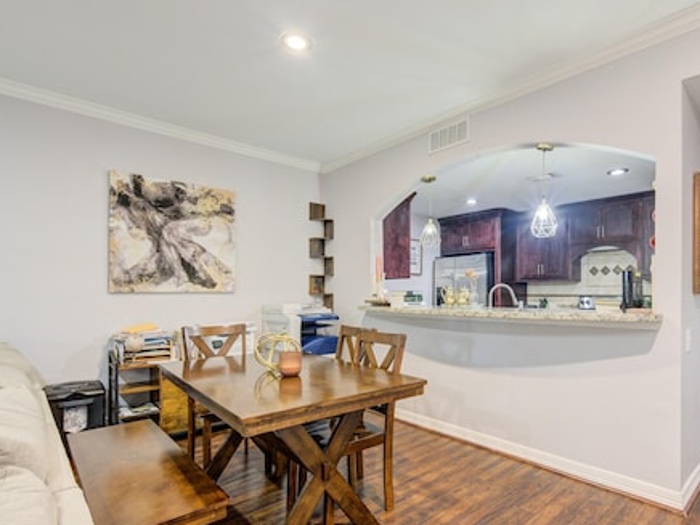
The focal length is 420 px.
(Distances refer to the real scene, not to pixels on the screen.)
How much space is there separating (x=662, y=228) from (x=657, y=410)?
1.03m

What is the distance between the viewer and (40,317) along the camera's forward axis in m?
3.51

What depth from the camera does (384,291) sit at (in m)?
4.16

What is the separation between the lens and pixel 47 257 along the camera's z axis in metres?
3.56

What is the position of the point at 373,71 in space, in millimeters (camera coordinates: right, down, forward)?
(182, -1259, 2881)

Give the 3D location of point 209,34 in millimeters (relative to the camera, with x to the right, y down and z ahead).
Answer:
(-763, -1286, 2633)

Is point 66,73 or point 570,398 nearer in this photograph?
point 570,398

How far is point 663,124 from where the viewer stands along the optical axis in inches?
84.5

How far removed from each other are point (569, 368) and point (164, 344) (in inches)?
123

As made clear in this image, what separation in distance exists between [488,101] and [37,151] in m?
3.37

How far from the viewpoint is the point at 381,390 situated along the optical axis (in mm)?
1954

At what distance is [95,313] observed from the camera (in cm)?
371

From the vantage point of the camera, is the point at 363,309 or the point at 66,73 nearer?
the point at 66,73

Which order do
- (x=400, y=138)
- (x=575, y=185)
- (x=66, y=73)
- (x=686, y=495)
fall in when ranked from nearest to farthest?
(x=686, y=495)
(x=66, y=73)
(x=400, y=138)
(x=575, y=185)

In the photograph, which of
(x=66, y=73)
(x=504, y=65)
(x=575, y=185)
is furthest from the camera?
(x=575, y=185)

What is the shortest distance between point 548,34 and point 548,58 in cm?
26

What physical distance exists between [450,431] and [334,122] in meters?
2.79

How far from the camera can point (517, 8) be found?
2128 millimetres

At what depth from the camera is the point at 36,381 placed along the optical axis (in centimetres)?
282

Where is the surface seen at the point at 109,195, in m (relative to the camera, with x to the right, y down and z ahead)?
(-1.90, -0.53, 3.82)

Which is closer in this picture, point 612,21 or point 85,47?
point 612,21

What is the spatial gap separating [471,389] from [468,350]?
306mm

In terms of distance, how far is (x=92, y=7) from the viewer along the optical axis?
2.49 meters
